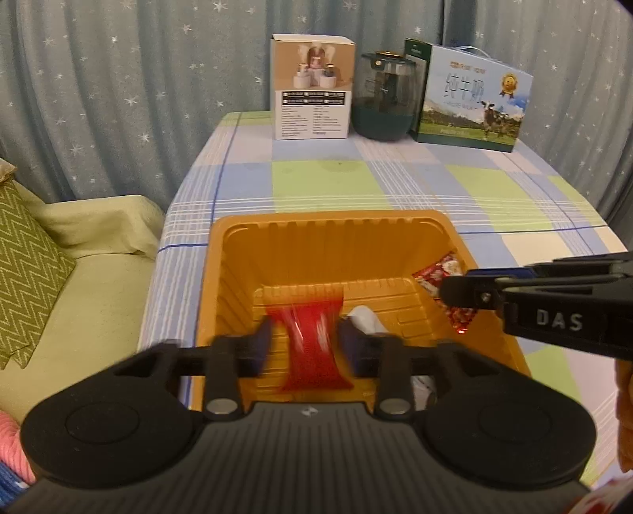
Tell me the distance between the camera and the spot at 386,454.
45mm from the camera.
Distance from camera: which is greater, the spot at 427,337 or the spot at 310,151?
Looks like the spot at 310,151.
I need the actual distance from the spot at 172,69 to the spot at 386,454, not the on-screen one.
Approximately 787mm.
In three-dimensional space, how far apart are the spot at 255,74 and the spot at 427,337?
I'd say 651mm.
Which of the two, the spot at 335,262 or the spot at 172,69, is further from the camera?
I'd go with the spot at 172,69.
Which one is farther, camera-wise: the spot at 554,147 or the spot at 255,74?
It's the spot at 554,147.
